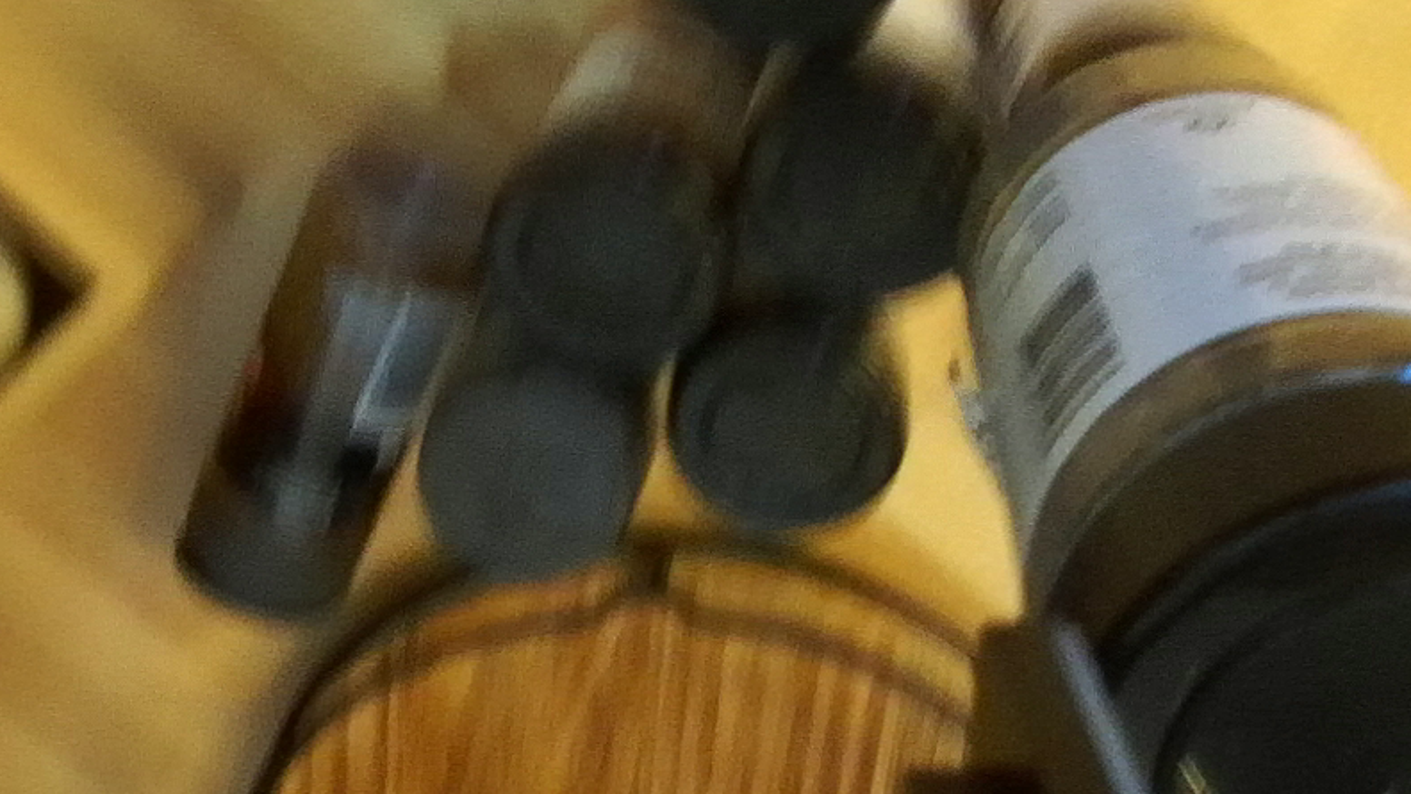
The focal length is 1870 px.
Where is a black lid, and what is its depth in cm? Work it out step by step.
Location: (783, 388)
Endpoints: (670, 441), (903, 402)
Apparent span = sqrt((903 - 670)^2 + (441 - 402)^2) = 236 px
True span: about 4.3 cm
Depth = focal length * true span / apparent span = 1870 * 4.3 / 236 = 34.1 cm
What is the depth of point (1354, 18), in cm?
39.5
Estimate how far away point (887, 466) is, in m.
0.346
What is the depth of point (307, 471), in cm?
42.8
